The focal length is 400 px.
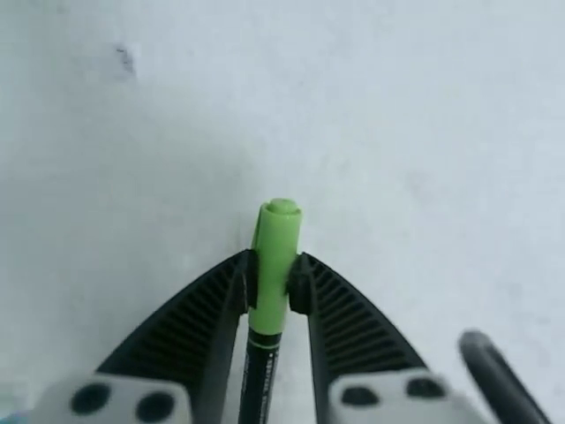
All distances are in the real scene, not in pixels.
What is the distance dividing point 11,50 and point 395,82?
143 millimetres

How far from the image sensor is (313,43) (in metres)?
0.140

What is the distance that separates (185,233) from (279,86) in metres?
0.069

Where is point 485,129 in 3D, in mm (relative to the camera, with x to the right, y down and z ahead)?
(70, -30, 143)

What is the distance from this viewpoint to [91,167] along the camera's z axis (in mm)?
159

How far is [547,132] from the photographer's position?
14.2 cm

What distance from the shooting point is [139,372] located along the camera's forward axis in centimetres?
8.3

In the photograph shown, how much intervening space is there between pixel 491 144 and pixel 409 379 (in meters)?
0.100

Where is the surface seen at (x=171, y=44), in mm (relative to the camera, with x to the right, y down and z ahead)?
(-43, -60, 144)

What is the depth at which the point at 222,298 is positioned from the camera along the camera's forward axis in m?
0.110

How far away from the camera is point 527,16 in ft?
0.437

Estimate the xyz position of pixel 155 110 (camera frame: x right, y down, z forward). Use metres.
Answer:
(-0.051, -0.038, 0.151)

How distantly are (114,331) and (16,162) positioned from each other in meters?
0.081

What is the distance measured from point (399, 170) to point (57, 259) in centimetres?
14.6

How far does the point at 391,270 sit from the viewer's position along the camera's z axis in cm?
16.0

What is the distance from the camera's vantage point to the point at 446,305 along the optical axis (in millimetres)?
162

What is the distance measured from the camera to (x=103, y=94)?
0.151 m

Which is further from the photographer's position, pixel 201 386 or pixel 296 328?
pixel 296 328

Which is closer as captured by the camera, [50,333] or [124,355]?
[124,355]

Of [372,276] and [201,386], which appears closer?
[201,386]

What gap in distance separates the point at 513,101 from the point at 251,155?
0.096 metres
